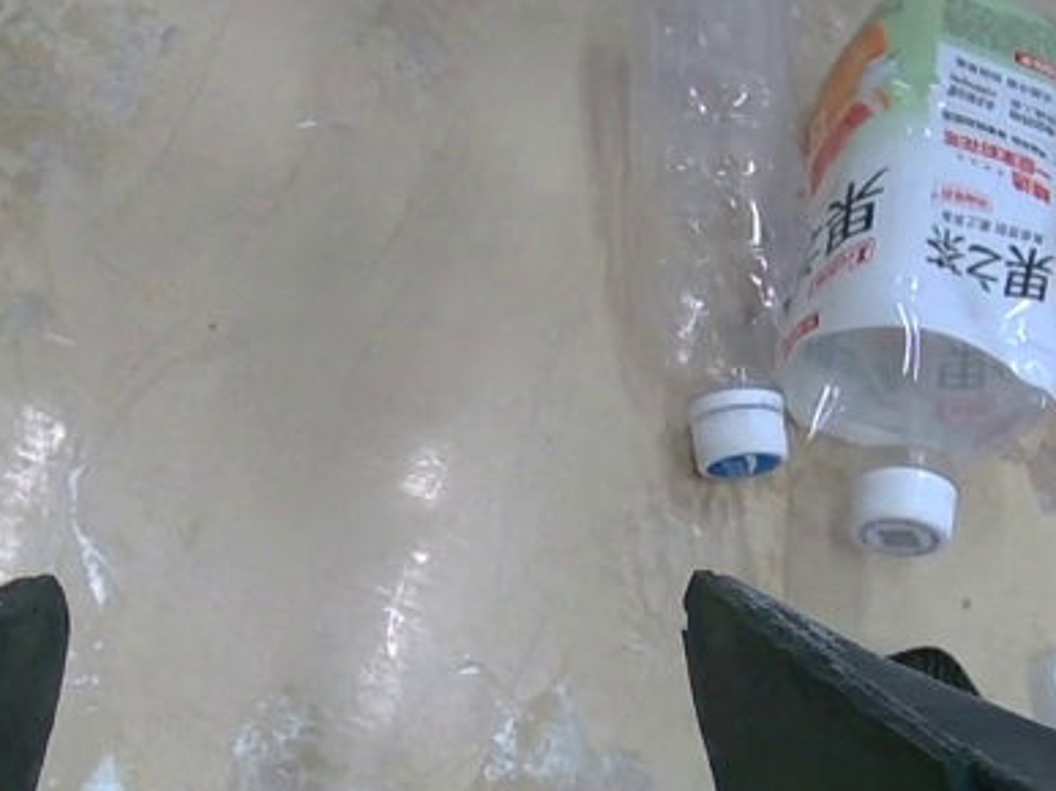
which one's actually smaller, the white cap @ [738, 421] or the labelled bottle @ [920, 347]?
white cap
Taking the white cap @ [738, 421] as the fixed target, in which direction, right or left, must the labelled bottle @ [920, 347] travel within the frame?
left
